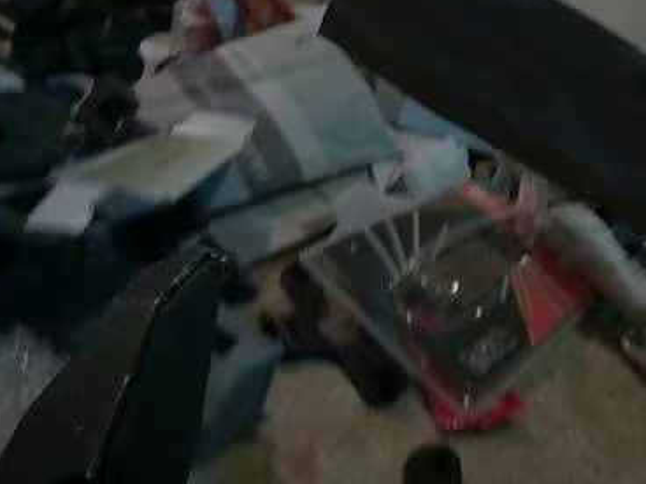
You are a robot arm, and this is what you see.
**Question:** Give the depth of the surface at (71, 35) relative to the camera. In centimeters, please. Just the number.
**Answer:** 52.5

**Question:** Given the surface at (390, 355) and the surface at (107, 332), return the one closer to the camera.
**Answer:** surface at (107, 332)

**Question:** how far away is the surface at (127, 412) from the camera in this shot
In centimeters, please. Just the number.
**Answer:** 7.6

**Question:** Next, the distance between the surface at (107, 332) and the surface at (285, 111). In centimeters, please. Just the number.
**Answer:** 39.7

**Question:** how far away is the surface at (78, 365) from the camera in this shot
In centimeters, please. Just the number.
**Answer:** 8.0

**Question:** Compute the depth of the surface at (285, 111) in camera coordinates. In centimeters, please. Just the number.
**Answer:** 46.9

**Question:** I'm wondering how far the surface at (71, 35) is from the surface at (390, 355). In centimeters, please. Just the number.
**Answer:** 35.1

